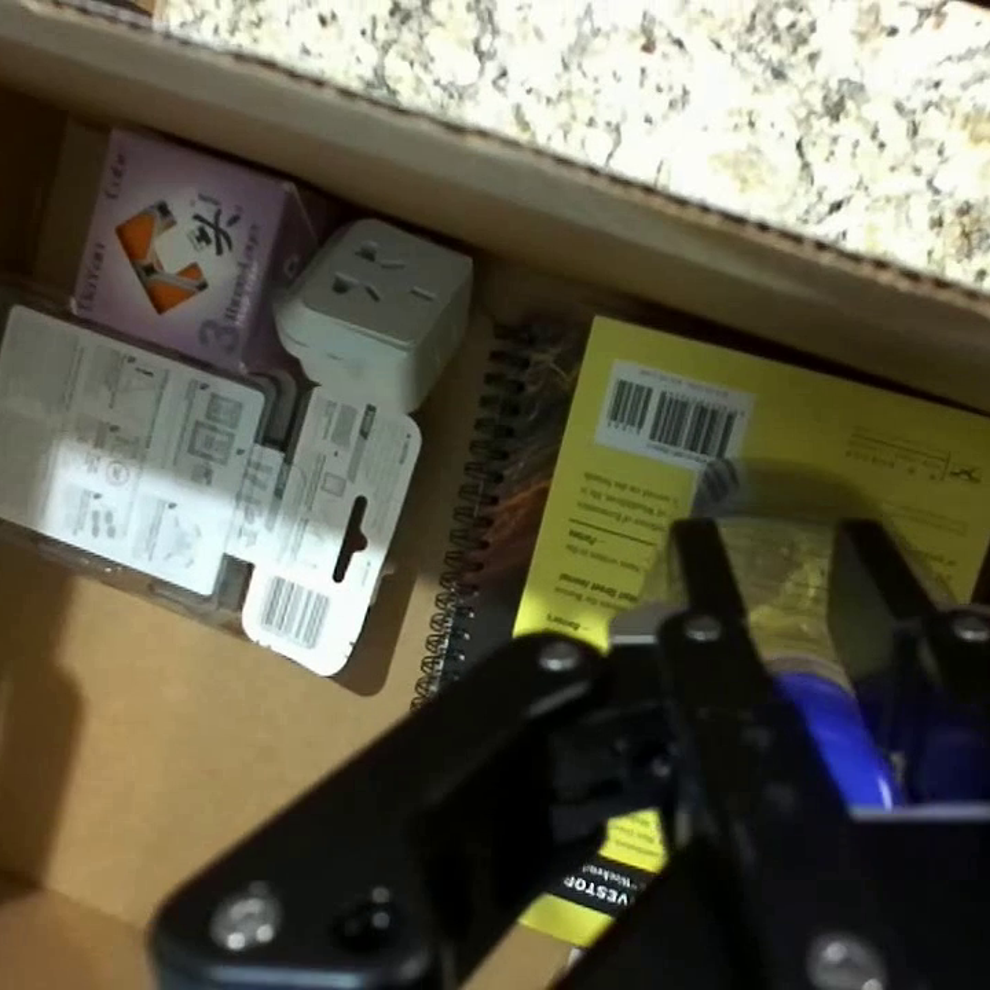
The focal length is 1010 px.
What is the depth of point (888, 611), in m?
0.140
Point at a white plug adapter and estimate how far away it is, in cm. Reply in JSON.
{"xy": [377, 310], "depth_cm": 32.7}
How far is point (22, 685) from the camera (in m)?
0.407
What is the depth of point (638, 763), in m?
0.122
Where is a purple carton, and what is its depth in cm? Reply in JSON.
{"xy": [184, 248], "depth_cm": 32.2}
